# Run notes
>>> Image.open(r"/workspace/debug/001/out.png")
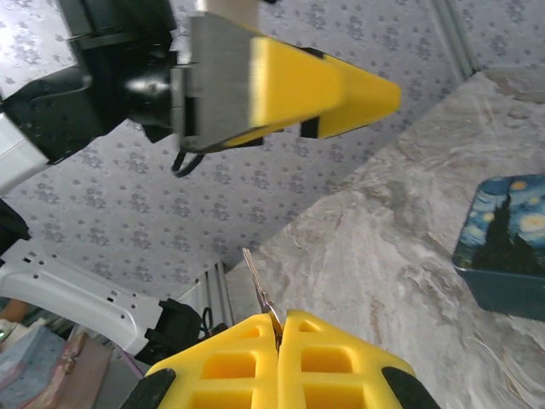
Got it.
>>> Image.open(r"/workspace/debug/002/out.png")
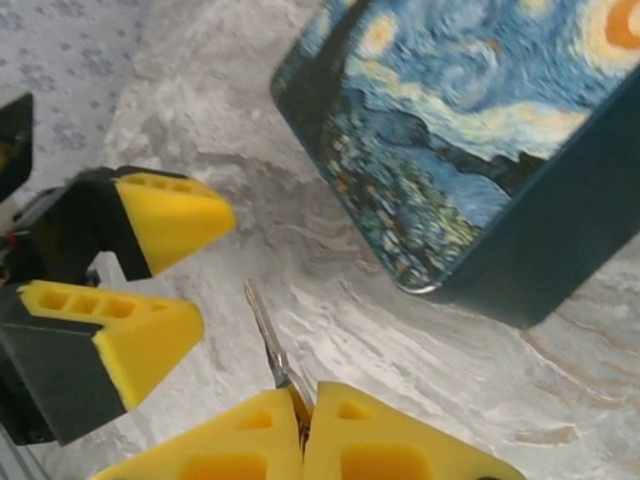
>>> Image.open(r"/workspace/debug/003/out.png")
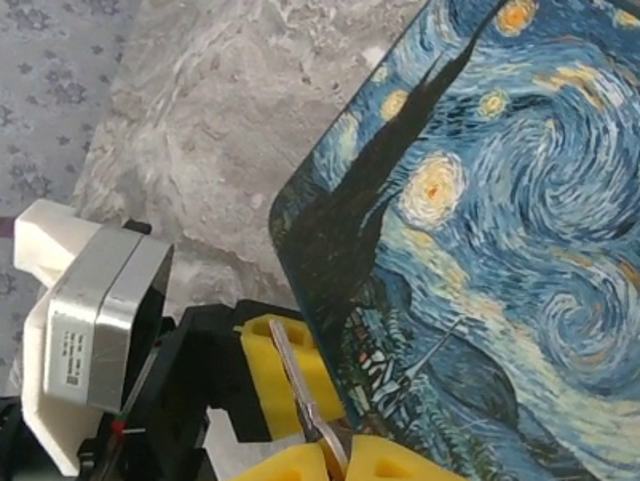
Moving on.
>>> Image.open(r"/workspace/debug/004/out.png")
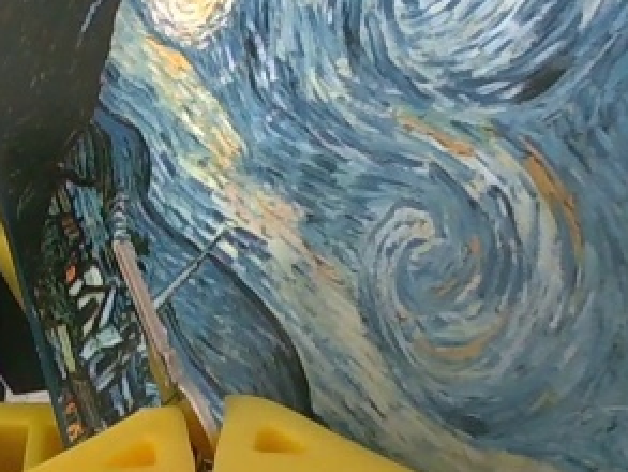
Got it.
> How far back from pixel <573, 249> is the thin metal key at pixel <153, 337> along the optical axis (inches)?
Approx. 1.3 inches.
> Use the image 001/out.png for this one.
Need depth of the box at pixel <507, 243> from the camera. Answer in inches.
Approx. 12.1 inches.
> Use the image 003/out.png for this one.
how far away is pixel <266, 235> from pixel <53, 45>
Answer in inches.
Approx. 19.2 inches.
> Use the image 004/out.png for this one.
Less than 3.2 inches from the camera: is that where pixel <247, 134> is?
No.
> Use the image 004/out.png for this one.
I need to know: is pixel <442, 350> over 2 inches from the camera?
Yes.
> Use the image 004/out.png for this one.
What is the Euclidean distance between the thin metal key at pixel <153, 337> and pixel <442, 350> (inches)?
Approx. 1.7 inches.
